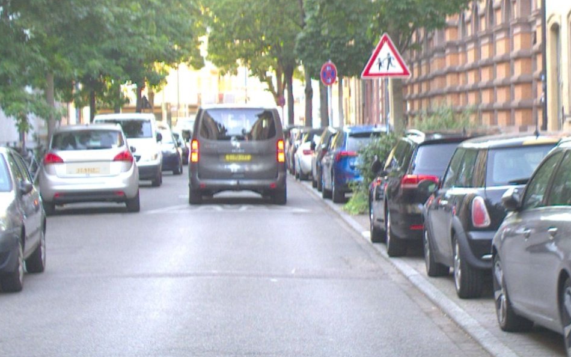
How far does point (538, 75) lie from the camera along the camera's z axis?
4711 centimetres

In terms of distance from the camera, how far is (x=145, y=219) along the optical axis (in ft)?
107

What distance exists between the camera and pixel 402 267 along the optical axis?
22.3 meters

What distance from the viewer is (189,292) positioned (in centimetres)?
1888

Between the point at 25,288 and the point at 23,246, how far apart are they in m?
0.60

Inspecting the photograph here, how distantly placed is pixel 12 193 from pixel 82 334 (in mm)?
4738

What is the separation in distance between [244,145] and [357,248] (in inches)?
509

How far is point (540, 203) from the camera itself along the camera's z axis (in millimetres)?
14894

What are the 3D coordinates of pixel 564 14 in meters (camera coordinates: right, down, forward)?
(5.87, -3.43, 43.37)

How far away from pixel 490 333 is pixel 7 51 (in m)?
22.3

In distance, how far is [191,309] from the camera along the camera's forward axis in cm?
1760

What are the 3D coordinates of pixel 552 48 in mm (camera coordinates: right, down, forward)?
(6095, -2944, 47096)

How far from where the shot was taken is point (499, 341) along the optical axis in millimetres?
14901

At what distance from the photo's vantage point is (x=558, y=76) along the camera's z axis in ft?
144

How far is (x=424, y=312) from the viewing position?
684 inches

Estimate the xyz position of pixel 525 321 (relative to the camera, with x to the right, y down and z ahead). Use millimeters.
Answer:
(1795, 1059, 15413)

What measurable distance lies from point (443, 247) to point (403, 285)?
0.99 m
